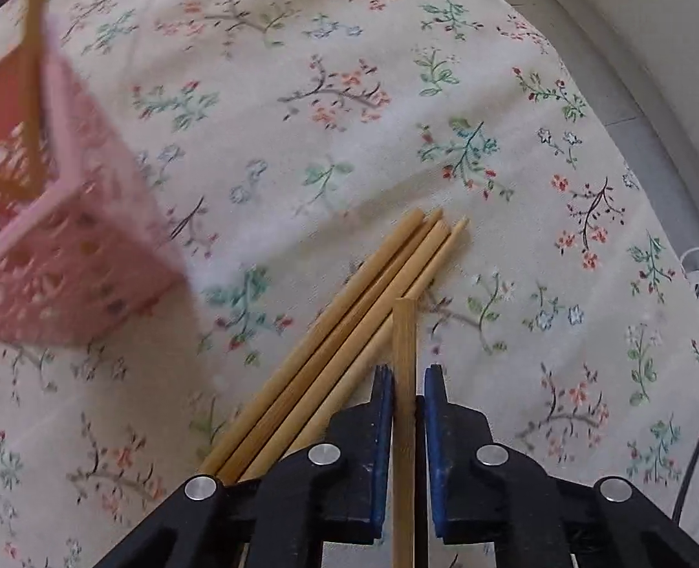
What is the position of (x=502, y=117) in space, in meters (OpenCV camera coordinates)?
(0.082, -0.092, 0.194)

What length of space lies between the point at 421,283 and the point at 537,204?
0.079m

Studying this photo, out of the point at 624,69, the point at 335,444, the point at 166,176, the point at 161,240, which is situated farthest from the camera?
the point at 624,69

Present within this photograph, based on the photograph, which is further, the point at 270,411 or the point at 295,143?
the point at 295,143

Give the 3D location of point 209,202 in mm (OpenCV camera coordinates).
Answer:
(-65, -37, 174)

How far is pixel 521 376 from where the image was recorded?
0.550 feet

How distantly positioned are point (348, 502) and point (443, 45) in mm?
235

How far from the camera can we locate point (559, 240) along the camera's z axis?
18.3cm

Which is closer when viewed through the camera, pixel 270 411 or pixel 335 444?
pixel 335 444

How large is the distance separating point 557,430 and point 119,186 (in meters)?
0.210

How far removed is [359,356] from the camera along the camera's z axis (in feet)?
0.529

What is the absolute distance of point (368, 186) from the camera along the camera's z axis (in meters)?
0.178

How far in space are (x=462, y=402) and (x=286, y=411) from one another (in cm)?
7.5

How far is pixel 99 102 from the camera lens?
0.176m

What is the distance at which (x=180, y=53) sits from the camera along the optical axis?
18.6 cm

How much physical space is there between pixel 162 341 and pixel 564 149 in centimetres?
23.0

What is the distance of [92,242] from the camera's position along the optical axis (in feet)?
0.312

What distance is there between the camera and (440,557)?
14.8 cm

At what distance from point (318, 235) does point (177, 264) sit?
63 millimetres

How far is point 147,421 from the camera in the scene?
15.2 cm

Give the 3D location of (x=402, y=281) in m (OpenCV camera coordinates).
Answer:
(0.022, -0.001, 0.167)

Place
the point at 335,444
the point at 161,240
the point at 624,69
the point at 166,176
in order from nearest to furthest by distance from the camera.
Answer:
1. the point at 335,444
2. the point at 161,240
3. the point at 166,176
4. the point at 624,69

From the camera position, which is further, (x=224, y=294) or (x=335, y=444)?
(x=224, y=294)
